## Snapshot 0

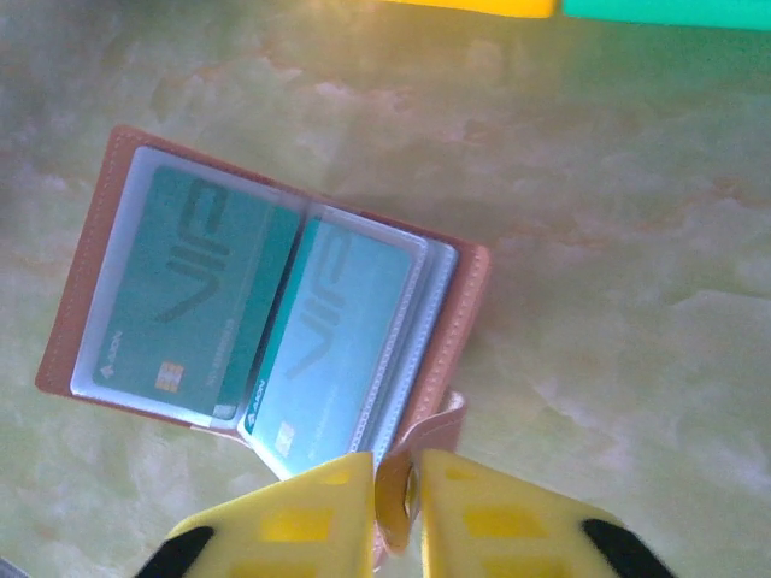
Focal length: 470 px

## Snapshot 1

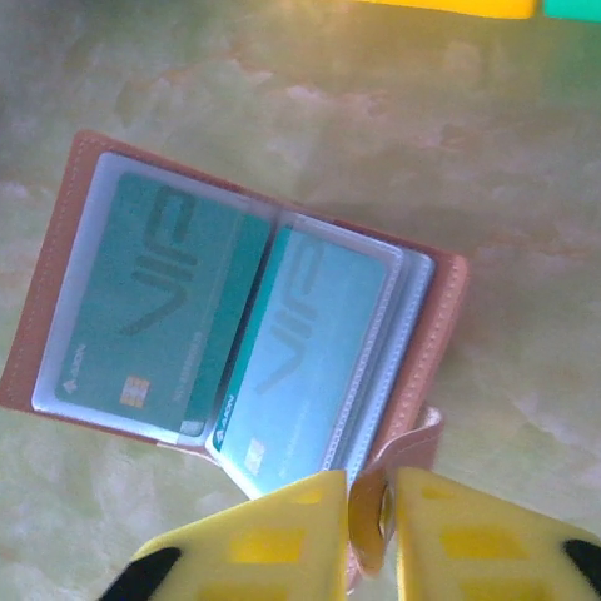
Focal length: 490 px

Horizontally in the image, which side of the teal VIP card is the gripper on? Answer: right
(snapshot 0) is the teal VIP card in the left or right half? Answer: left
